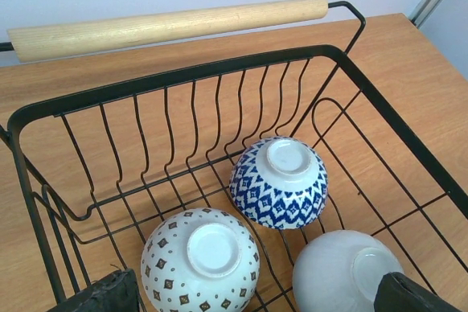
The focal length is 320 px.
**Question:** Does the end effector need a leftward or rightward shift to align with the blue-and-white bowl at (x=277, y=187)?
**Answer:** right

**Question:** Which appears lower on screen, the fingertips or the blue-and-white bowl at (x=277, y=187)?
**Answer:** the fingertips

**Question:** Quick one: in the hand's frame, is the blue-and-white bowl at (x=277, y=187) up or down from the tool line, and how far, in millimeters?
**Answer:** down: 77

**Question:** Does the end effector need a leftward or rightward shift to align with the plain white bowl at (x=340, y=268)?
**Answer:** right

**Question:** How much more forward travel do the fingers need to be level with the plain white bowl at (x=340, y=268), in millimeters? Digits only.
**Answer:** 160

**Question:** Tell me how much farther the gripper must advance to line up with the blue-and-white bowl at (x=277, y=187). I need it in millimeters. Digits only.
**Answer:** 213

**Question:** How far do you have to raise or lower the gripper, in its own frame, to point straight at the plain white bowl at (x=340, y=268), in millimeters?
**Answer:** down: 136

